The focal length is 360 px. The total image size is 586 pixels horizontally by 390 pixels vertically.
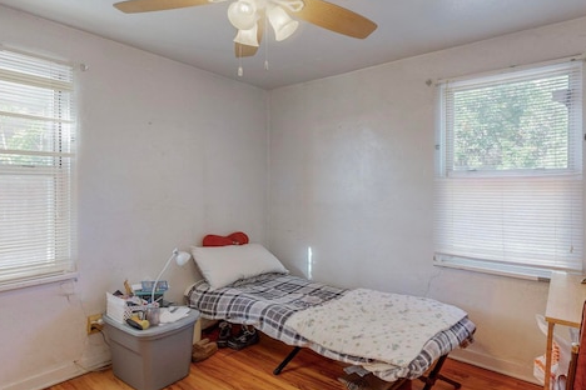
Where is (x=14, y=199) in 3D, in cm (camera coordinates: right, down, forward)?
(-170, 3, 217)

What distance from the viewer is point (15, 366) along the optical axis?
219 cm

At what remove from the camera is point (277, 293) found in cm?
290

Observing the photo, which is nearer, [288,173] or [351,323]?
[351,323]

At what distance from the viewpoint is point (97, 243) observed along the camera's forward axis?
2558mm

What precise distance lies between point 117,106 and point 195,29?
0.85 m

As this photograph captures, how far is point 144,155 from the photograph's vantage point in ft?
9.31

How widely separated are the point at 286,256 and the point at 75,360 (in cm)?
201

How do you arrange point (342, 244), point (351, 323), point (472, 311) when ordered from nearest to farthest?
point (351, 323)
point (472, 311)
point (342, 244)

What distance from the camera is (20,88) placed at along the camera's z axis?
2.18 metres

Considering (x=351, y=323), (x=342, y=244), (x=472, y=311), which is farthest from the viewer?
(x=342, y=244)

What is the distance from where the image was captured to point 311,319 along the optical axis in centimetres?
236

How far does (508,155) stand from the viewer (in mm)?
2551

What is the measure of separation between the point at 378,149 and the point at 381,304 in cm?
130

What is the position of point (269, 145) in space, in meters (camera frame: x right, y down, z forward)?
(-0.26, -0.54, 3.95)

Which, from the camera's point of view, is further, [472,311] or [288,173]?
[288,173]

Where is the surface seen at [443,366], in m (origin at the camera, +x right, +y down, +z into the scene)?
(1.09, 1.25, 2.71)

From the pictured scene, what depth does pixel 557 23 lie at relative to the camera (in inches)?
92.9

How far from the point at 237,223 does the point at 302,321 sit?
4.97 feet

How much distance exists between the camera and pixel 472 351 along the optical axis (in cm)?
274

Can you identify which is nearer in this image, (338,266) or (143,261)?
(143,261)

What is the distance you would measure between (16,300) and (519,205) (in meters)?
3.30

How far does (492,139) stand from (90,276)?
9.85 feet
